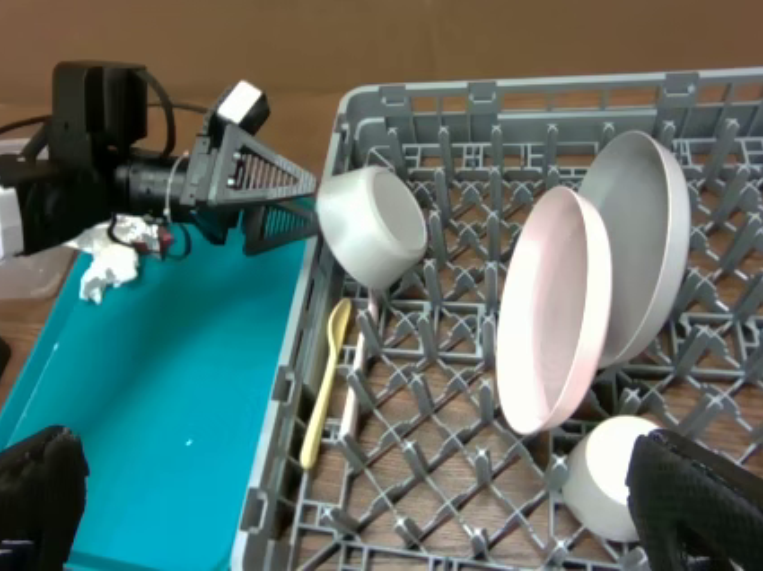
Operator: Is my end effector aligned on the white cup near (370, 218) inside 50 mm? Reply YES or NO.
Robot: NO
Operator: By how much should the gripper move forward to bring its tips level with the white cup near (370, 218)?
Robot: roughly 393 mm
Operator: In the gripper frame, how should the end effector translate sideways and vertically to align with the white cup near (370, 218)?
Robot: 10 mm right, then 116 mm down
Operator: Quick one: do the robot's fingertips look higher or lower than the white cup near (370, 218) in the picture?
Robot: lower
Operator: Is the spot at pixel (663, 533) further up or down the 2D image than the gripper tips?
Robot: down
